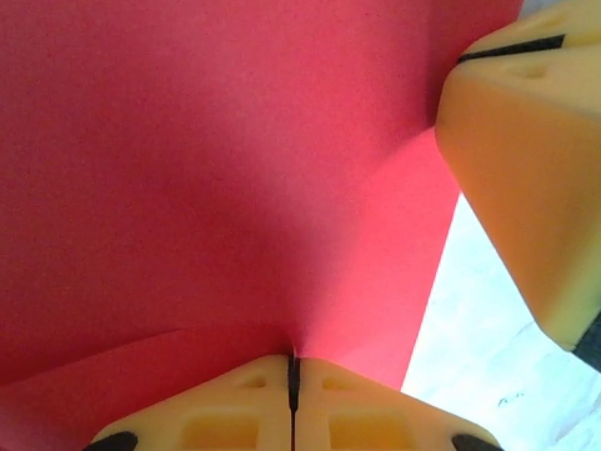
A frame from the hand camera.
Q1. Which of the point at column 466, row 249 and the point at column 161, row 29 is at the front, depth-wise?
A1. The point at column 161, row 29.

Q2. What's the depth of the point at column 81, row 319 in this frame? Roughly is fine.
A2. 3 inches.

Q3. What's the depth to the point at column 451, row 193? Roughly is fine.
A3. 4 inches.

Q4. Check which of the point at column 278, row 325 and the point at column 106, row 254 is farther from the camera.
A4. The point at column 278, row 325.

Q5. How far back from the lens is the point at column 370, row 396? Roughly is fine.
A5. 3 inches.

Q6. What distance separates the point at column 278, row 325 from the point at column 370, row 396? Roughly is fine.
A6. 1 inch.

